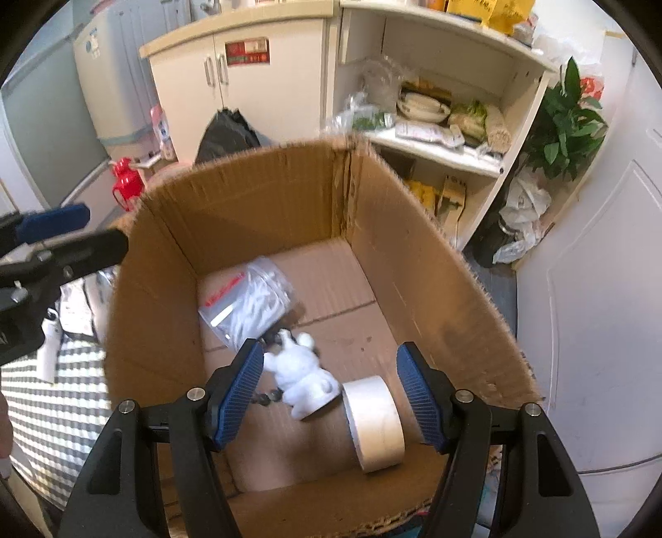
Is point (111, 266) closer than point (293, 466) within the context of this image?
Yes

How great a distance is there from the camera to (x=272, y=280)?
0.247m

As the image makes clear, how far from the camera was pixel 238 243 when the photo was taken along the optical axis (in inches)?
11.26

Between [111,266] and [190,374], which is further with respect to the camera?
[190,374]

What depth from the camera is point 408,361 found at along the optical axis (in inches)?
3.79

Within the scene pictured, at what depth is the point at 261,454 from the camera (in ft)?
0.655

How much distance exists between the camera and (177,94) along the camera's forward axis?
0.591m

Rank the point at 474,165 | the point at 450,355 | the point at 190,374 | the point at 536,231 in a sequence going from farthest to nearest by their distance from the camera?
1. the point at 536,231
2. the point at 474,165
3. the point at 190,374
4. the point at 450,355

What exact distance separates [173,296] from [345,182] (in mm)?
215

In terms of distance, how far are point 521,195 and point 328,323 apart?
2.665ft

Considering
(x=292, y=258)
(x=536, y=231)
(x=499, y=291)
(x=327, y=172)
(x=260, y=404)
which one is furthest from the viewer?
(x=499, y=291)

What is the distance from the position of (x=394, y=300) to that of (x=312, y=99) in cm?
55.2

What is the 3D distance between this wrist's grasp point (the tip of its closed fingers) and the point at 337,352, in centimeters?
14.1

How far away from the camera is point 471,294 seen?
144 millimetres

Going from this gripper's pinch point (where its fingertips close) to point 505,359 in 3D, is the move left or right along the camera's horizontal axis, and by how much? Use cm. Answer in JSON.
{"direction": "right", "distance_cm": 10.5}

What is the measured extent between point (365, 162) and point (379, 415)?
215 mm

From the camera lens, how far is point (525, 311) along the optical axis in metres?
0.742

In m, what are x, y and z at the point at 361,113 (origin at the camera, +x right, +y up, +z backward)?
(0.077, 0.407, -0.537)

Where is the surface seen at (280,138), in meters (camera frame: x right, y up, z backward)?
(-0.146, 0.404, -0.655)

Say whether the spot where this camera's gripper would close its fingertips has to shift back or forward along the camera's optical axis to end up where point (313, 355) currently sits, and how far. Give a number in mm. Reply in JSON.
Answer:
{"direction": "forward", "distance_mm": 103}

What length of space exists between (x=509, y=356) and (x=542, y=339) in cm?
74.2

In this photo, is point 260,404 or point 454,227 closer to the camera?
point 260,404

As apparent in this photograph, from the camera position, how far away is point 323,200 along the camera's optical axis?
0.279 meters

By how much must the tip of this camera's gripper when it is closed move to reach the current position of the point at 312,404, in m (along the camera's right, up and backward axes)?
(-0.017, -0.072, -0.071)

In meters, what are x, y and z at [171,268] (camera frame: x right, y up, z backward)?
(-0.165, 0.009, -0.227)

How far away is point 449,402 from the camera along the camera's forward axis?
6.7 centimetres

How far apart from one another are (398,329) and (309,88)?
1.913 ft
